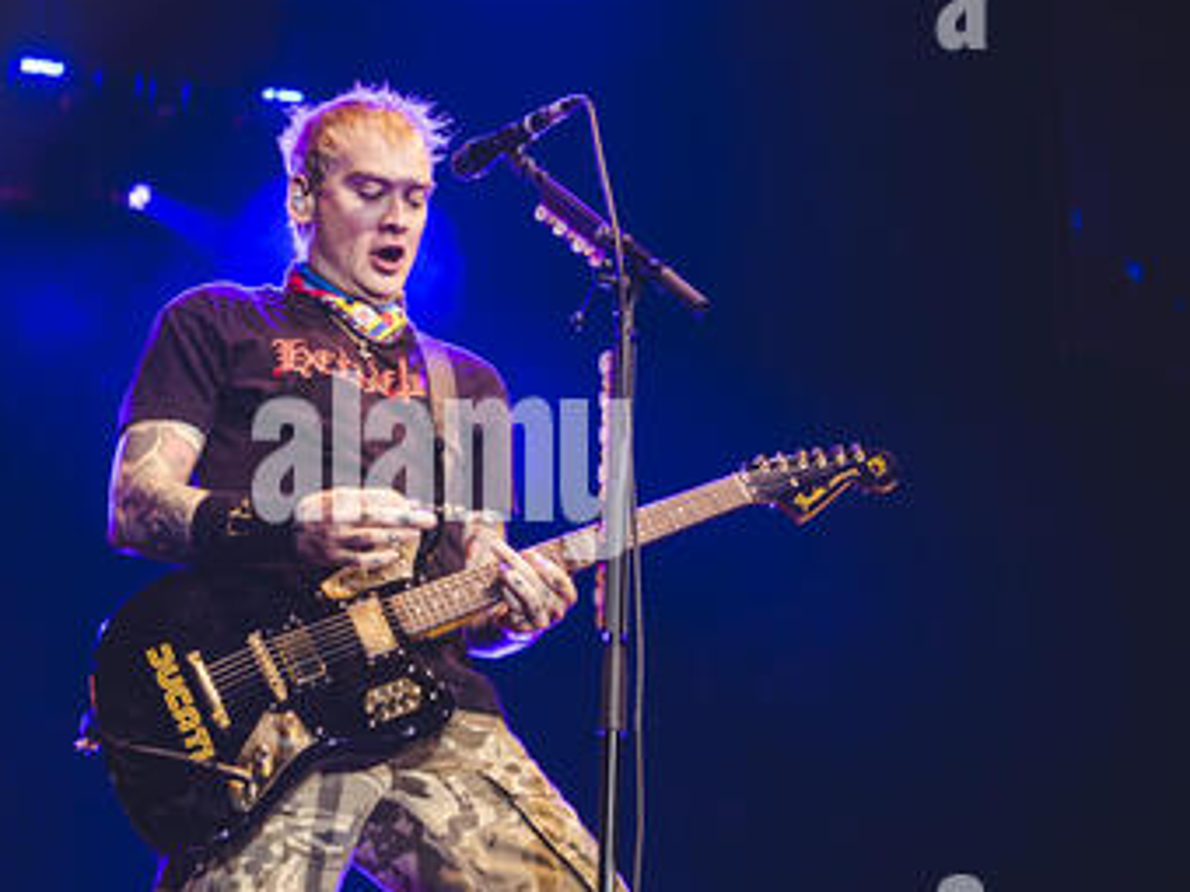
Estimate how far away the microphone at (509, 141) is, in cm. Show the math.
Opposite edges: (452, 170), (584, 97)
Actual size across the view: about 30.3 cm
Size in the image = sqrt((584 - 452)^2 + (170 - 97)^2) = 151 px
Focal length: about 1360 px
Depth = focal length * actual size / size in the image = 1360 * 30.3 / 151 = 272.9 cm
